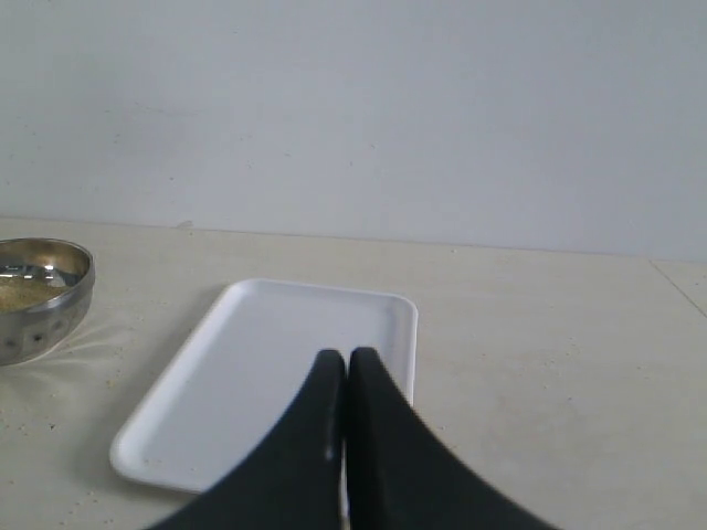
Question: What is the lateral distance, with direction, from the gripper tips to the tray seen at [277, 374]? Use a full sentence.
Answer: The horizontal offset in the image from the tool tip to the tray seen at [277, 374] is 2.2 inches to the left.

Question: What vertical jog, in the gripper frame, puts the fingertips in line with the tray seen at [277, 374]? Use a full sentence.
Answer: The up/down offset of the tray seen at [277, 374] from the tool axis, in the tool frame, is 7.5 inches down.

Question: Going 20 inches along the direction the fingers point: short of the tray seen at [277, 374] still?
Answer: No.

